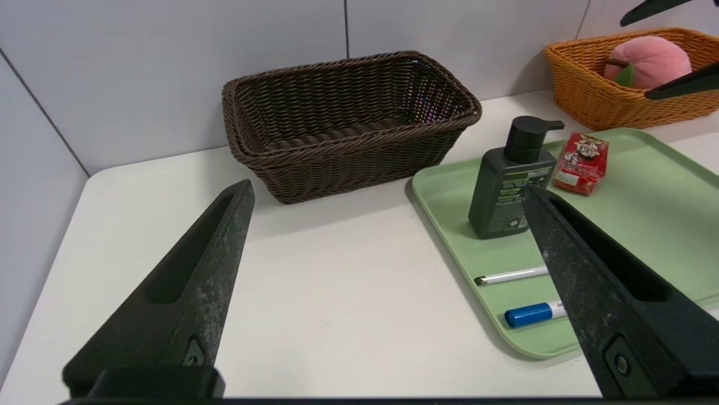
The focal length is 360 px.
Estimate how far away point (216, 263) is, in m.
0.09
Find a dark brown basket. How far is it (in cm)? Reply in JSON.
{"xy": [338, 125], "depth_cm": 56.5}
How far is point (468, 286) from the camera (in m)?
0.36
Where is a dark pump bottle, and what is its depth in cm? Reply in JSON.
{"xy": [518, 165], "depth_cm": 33.7}
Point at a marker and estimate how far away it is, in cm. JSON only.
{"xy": [525, 315], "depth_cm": 32.0}
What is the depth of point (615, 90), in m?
0.48
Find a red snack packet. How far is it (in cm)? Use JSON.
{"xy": [580, 169], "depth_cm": 44.5}
